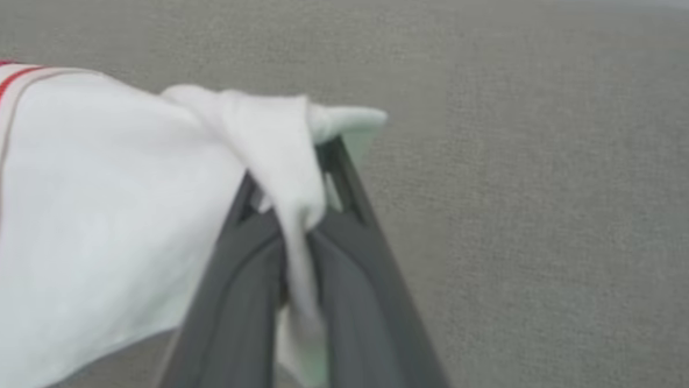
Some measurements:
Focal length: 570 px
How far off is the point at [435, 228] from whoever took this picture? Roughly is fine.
about 360 millimeters

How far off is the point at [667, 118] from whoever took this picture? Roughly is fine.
about 404 millimeters

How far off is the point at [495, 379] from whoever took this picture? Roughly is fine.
about 322 millimeters

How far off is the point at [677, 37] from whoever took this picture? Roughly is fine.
about 450 millimeters

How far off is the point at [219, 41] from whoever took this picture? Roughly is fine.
about 445 millimeters

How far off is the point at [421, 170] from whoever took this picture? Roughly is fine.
about 379 millimeters

